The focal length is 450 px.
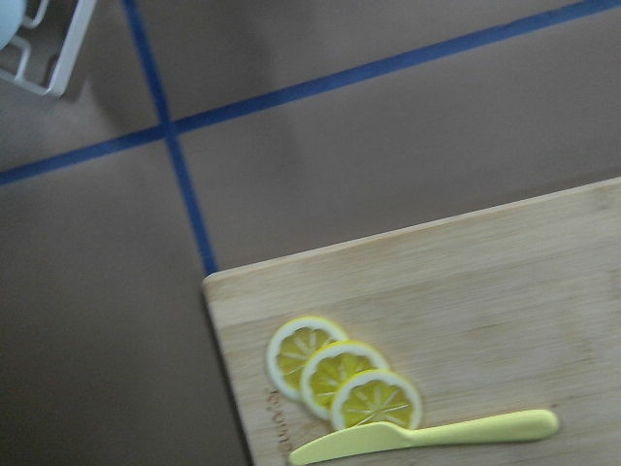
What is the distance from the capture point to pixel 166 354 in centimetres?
33.1

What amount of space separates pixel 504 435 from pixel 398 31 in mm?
272

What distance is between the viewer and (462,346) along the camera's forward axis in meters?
0.296

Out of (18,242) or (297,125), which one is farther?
(18,242)

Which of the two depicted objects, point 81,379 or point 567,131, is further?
point 81,379

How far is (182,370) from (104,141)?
0.175 meters

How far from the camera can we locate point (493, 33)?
289 mm

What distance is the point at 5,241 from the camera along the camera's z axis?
33.6cm

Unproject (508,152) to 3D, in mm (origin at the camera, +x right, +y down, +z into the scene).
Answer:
(129, -54, 295)

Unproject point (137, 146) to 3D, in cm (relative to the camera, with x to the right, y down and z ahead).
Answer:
(-12.3, -6.3, 32.0)

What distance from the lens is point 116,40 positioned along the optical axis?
31.4 centimetres

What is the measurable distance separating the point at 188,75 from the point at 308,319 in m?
0.186

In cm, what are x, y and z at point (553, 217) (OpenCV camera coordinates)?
(15.1, -1.1, 28.1)

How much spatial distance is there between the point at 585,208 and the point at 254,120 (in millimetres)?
220

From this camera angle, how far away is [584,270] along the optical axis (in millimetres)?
282

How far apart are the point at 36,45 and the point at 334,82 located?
21.3 centimetres

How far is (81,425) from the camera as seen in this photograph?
343 millimetres

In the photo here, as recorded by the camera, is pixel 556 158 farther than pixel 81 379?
No

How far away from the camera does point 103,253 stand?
32.9 centimetres

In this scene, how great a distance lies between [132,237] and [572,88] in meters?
0.313

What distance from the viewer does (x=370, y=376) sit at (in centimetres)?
29.5
